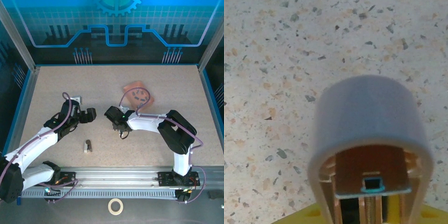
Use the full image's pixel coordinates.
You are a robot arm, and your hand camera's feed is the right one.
- jaw tip to the stapler near (367, 128) distance: 2 inches
